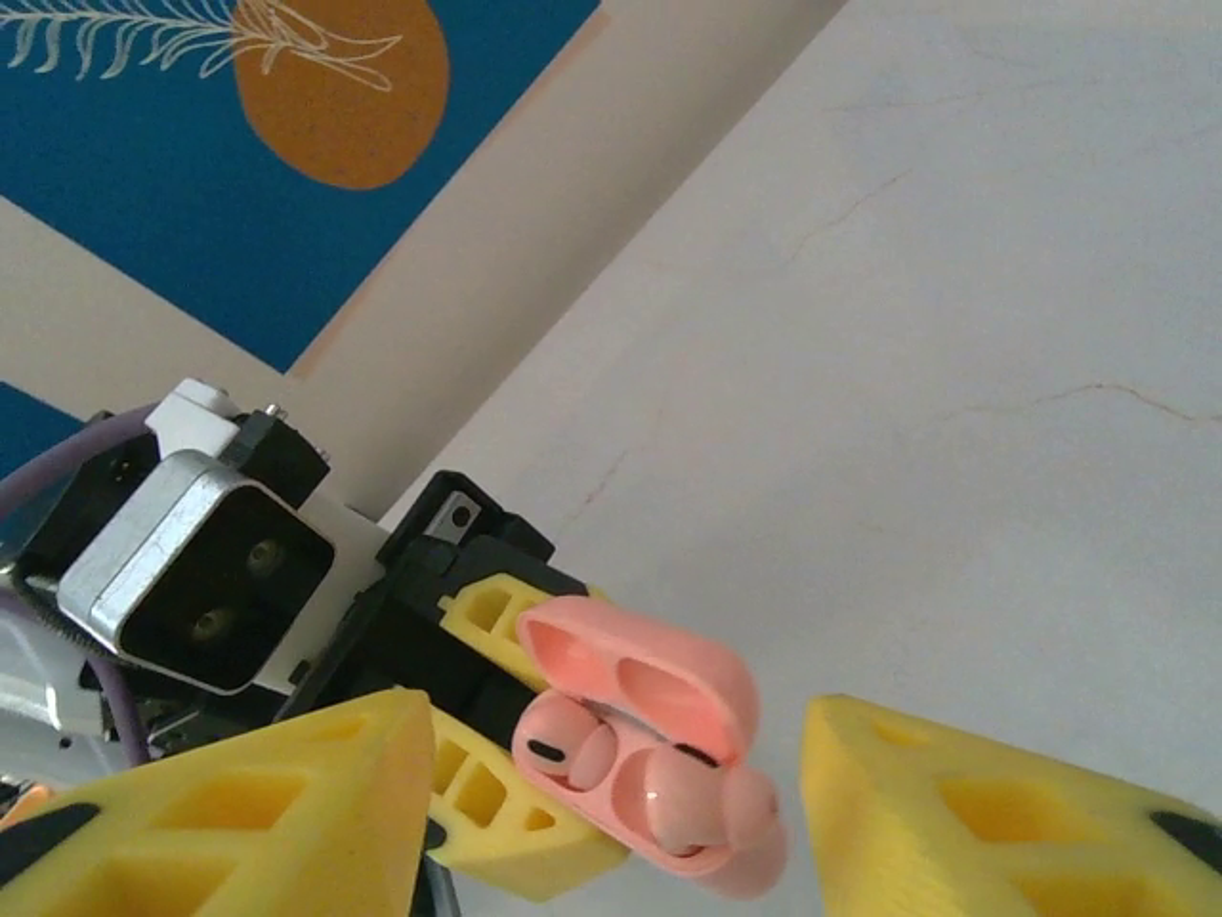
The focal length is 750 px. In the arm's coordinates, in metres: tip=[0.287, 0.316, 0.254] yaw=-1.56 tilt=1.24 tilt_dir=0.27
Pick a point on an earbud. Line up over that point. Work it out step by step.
Earbud: pixel (569, 744)
Where the gripper would land: (793, 811)
Gap right in the picture ≈ -0.041 m
Gap up in the picture ≈ 0.016 m
Picture right, in the arm's axes = (cos(yaw), sin(yaw)) = (cos(-1.56), sin(-1.56)) = (0.011, -1.000)
Picture up, in the arm's axes = (-sin(yaw), cos(yaw)) = (1.000, 0.011)
Move = gap right × picture right + gap up × picture up = -0.041 × (0.011, -1.000) + 0.016 × (1.000, 0.011) = (0.016, 0.041) m
Target = tip + move = (0.287, 0.316) + (0.016, 0.041) = (0.303, 0.357) m
Distance to move = √(0.016² + 0.041²) = 0.044 m
Lined up already (within 0.02 m)? 0.044 ≥ 0.02, so no
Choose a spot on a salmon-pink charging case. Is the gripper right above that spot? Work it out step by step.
Salmon-pink charging case: pixel (638, 736)
Where the gripper would land: (793, 811)
Gap right in the picture ≈ -0.028 m
Gap up in the picture ≈ 0.017 m
Picture right, in the arm's axes = (cos(yaw), sin(yaw)) = (cos(-1.56), sin(-1.56)) = (0.011, -1.000)
Picture up, in the arm's axes = (-sin(yaw), cos(yaw)) = (1.000, 0.011)
Move = gap right × picture right + gap up × picture up = -0.028 × (0.011, -1.000) + 0.017 × (1.000, 0.011) = (0.017, 0.028) m
Target = tip + move = (0.287, 0.316) + (0.017, 0.028) = (0.304, 0.344) m
Distance to move = √(0.017² + 0.028²) = 0.033 m
Lined up (within 0.02 m)? 0.033 ≥ 0.02, so no
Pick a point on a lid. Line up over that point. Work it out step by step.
Lid: pixel (613, 658)
Where the gripper would land: (793, 811)
Gap right in the picture ≈ -0.024 m
Gap up in the picture ≈ 0.027 m
Picture right, in the arm's axes = (cos(yaw), sin(yaw)) = (cos(-1.56), sin(-1.56)) = (0.011, -1.000)
Picture up, in the arm's axes = (-sin(yaw), cos(yaw)) = (1.000, 0.011)
Move = gap right × picture right + gap up × picture up = -0.024 × (0.011, -1.000) + 0.027 × (1.000, 0.011) = (0.027, 0.024) m
Target = tip + move = (0.287, 0.316) + (0.027, 0.024) = (0.314, 0.340) m
Distance to move = √(0.027² + 0.024²) = 0.036 m
Lined up already (within 0.02 m)? 0.036 ≥ 0.02, so no
